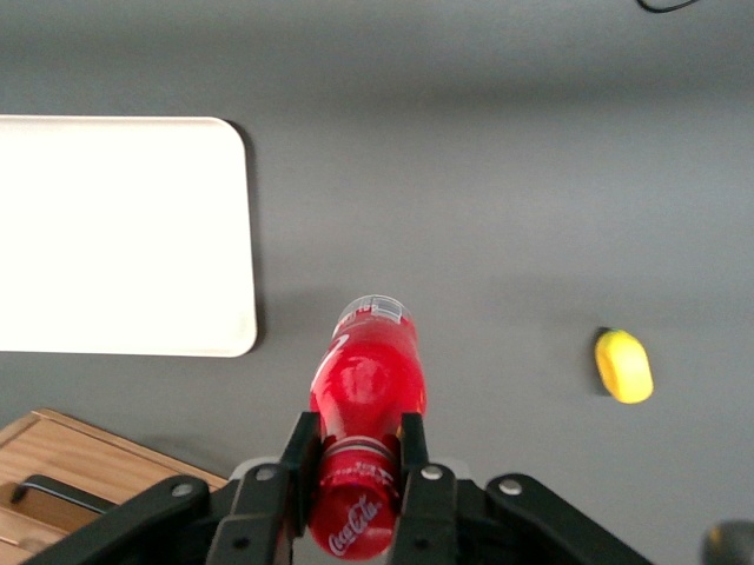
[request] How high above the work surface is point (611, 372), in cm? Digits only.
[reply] 3.5
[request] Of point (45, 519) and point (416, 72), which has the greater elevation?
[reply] point (45, 519)
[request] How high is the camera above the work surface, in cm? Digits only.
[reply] 49.0
